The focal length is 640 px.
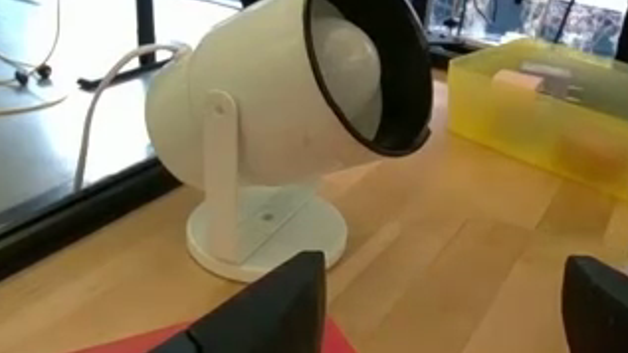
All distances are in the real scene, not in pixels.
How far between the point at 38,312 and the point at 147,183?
0.441 ft

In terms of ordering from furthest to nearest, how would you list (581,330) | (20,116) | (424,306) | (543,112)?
(20,116) → (543,112) → (424,306) → (581,330)

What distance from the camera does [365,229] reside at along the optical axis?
0.458 metres

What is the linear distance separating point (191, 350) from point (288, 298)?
0.018m

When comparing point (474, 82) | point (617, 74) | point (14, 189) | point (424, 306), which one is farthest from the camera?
point (14, 189)

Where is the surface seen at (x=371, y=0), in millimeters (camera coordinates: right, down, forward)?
(34, -101, 368)

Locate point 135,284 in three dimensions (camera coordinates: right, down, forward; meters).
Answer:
(-0.103, 0.063, 0.388)

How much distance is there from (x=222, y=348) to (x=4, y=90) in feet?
10.533

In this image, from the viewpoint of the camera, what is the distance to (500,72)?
0.612 meters

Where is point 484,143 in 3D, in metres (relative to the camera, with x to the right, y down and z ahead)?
(0.160, -0.031, 0.585)

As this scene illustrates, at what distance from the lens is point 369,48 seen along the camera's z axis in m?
0.361

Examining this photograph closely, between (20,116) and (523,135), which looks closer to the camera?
(523,135)

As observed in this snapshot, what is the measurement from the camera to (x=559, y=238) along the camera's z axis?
46.2 cm

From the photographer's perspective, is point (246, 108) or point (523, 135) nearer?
point (246, 108)

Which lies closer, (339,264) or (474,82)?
(339,264)

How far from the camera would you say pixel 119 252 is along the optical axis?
41.5cm

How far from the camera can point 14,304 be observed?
36.7 centimetres

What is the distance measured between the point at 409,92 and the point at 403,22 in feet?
0.134

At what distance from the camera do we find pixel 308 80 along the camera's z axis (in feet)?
1.003

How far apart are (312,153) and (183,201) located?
0.169m

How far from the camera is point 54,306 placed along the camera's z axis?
0.368 metres

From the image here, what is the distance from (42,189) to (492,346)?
7.026 ft

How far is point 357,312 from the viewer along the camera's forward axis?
14.75 inches
